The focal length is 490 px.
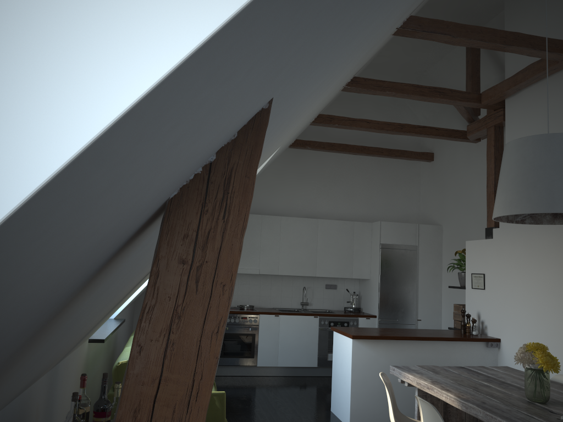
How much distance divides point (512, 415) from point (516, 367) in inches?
98.6

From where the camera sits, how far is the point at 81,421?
73.7 inches

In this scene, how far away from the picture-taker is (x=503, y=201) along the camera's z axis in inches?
125

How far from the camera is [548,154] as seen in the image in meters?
3.00

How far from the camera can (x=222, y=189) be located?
889 millimetres

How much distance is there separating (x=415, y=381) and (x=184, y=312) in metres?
3.21

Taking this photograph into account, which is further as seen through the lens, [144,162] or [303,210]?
[303,210]

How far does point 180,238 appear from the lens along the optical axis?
34.0 inches

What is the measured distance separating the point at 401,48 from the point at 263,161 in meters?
4.42

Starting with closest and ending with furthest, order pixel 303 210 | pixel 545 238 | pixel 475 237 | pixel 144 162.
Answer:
pixel 144 162
pixel 545 238
pixel 475 237
pixel 303 210

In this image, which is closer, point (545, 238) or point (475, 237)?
point (545, 238)

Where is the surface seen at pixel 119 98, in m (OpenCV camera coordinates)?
(-0.11, -0.08, 0.33)

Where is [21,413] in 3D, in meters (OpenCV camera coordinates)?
(-1.14, 0.89, 2.13)

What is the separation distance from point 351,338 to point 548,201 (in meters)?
2.56

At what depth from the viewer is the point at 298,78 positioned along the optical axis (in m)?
1.02

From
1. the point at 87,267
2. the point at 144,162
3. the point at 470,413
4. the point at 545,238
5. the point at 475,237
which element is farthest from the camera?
the point at 475,237

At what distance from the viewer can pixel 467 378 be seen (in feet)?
12.2

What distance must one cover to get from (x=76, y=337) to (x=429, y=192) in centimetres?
713

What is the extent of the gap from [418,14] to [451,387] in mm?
4551

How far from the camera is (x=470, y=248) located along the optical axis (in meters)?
5.89

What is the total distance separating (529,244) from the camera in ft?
16.1

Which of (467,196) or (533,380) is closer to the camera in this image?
(533,380)

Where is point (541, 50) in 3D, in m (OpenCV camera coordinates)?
(2.21, -1.37, 4.14)
